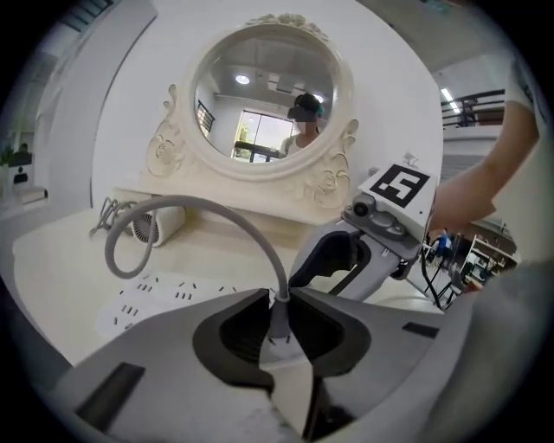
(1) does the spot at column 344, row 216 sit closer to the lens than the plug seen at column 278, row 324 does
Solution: no
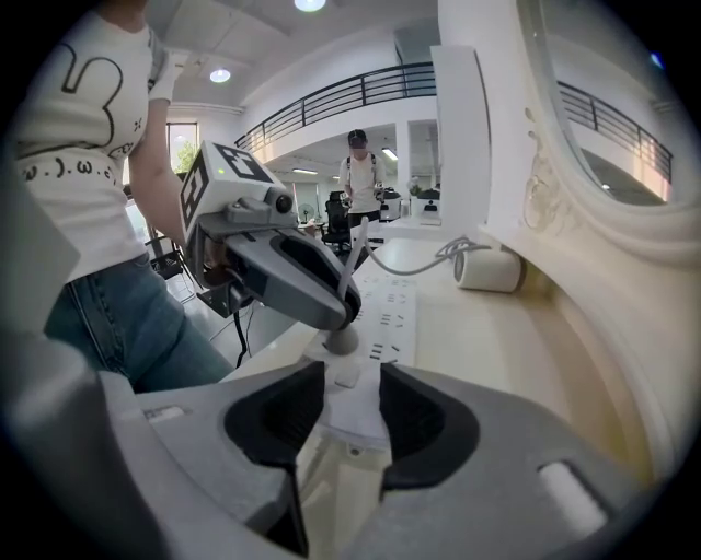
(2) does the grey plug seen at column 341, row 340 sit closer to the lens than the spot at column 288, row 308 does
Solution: no
